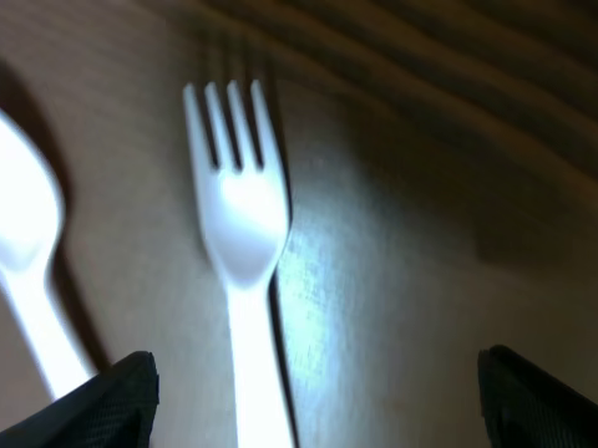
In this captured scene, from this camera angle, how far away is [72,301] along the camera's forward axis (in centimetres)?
14.1

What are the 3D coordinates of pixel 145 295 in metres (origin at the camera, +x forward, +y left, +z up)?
(0.137, 0.051, -0.024)

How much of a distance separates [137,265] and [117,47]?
2.54 inches

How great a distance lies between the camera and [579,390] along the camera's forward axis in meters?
0.135

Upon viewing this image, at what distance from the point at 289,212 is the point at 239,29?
0.050 metres

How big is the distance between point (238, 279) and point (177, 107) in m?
0.053

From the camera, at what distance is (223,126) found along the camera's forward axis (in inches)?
4.38

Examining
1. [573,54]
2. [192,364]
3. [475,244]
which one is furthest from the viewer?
[192,364]

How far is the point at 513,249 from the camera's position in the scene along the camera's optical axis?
0.386 ft

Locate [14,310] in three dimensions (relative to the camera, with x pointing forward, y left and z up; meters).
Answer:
(0.145, 0.098, -0.030)

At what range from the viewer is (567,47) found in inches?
3.79

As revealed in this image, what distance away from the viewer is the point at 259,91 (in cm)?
10.6

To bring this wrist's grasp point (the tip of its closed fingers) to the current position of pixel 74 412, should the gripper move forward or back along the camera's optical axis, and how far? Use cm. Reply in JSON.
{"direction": "back", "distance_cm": 2.8}

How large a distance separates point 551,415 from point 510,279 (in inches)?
2.57

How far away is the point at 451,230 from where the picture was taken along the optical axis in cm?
11.8

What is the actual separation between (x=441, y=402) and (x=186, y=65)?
138 millimetres

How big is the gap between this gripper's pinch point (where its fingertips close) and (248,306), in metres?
0.043

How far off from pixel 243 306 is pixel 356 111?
0.229ft

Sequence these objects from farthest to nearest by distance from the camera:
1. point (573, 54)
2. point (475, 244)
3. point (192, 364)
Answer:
point (192, 364), point (475, 244), point (573, 54)

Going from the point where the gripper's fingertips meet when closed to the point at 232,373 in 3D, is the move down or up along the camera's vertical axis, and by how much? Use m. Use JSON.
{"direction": "down", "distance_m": 0.020}

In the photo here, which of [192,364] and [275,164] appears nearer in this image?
[275,164]

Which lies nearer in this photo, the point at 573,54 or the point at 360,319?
the point at 573,54

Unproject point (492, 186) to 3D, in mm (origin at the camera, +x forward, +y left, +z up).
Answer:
(111, -55, 11)

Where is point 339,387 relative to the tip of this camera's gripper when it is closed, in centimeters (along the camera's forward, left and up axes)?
(4.9, -0.9, -2.5)

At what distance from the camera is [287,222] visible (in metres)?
0.120

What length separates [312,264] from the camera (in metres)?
0.126
